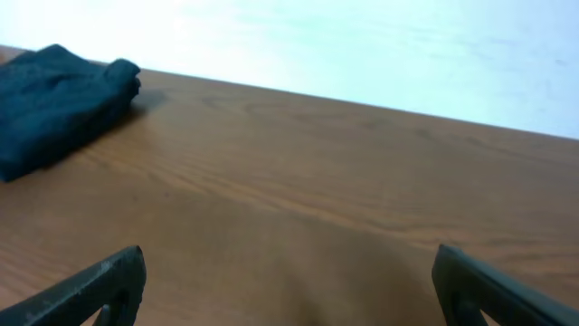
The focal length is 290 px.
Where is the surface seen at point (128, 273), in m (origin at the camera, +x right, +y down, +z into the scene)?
(-0.047, 0.033, 0.086)

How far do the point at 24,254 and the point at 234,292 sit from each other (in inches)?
8.90

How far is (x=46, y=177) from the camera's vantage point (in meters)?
0.40

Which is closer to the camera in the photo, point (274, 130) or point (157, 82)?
point (274, 130)

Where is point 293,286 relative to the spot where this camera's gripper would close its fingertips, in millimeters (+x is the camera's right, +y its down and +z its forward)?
(7, 87, 192)

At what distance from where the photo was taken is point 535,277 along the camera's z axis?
0.30m

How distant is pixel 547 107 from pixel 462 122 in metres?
0.13

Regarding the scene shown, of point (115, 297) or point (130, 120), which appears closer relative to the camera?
point (115, 297)

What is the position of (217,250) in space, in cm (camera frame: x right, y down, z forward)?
(-7.5, 9.6, 31.7)

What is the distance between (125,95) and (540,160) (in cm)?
70.1

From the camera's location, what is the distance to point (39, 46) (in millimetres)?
792

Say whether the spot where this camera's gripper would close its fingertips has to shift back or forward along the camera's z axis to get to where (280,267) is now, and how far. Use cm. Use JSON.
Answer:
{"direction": "forward", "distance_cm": 20.9}

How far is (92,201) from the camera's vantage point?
36.4 cm

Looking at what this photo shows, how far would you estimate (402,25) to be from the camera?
0.51 metres

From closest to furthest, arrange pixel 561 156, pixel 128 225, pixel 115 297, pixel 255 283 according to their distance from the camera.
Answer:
pixel 115 297
pixel 255 283
pixel 128 225
pixel 561 156

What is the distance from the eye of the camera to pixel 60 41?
759 mm

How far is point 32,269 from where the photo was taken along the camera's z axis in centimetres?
28.9

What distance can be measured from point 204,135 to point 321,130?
204mm

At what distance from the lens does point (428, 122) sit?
56.2cm

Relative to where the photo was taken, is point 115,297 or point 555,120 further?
point 555,120

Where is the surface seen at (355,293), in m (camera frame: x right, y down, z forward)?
(0.066, 0.128, 0.284)

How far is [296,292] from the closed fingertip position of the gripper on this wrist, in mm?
209

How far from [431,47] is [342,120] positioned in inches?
7.87

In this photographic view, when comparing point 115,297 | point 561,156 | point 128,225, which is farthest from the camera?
point 561,156

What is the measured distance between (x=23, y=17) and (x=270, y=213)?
0.88 m

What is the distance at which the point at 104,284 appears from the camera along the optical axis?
0.07 meters

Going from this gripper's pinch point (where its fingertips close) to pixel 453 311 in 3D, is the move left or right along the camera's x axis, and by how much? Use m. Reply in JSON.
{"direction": "right", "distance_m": 0.049}
